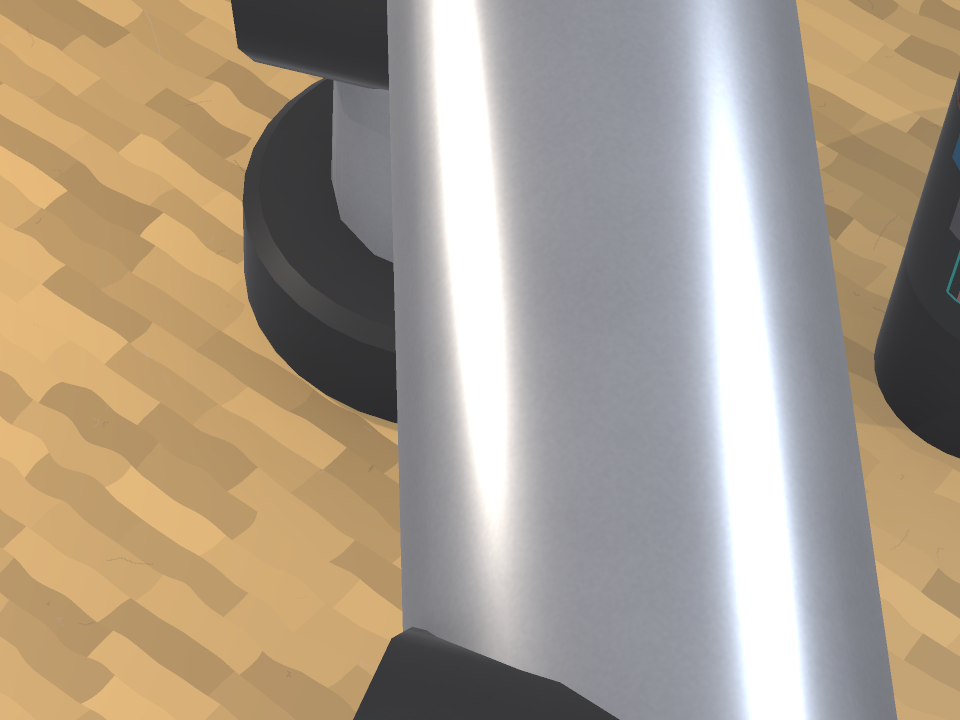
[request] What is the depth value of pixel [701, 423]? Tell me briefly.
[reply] Around 28.7 cm.
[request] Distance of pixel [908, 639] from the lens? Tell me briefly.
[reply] I'd estimate 54.8 cm.
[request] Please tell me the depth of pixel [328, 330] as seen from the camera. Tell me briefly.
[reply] About 55.8 cm.
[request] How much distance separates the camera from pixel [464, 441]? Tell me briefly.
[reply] About 29.6 cm from the camera.
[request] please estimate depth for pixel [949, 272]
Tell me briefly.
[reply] The depth is 54.6 cm.
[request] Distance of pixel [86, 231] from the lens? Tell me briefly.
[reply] The depth is 61.2 cm.
